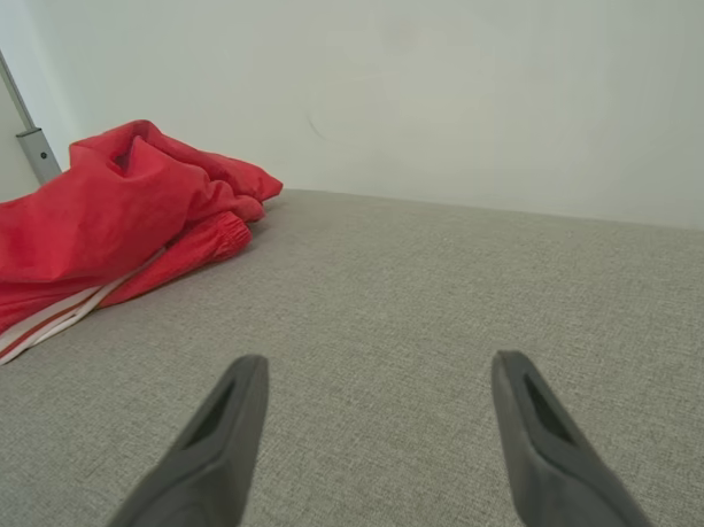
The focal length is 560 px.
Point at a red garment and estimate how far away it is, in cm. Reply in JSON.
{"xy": [141, 216], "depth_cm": 35.8}
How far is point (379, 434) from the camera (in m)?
0.234
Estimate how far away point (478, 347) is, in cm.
27.0
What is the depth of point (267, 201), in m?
0.535
